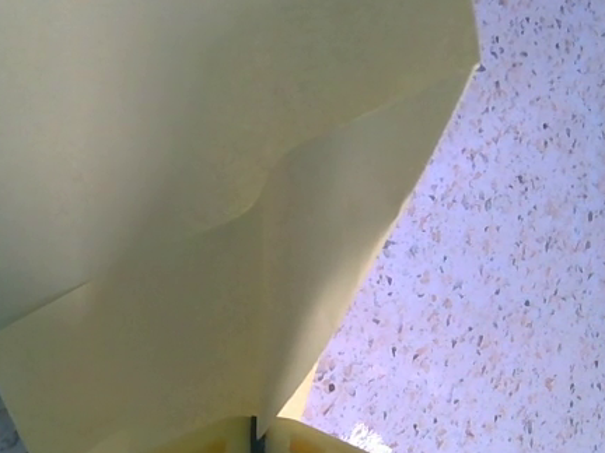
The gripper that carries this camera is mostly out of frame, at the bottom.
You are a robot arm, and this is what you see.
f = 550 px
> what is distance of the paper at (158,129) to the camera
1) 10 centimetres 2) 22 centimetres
1
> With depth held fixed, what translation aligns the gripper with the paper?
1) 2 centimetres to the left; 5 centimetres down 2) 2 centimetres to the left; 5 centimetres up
2
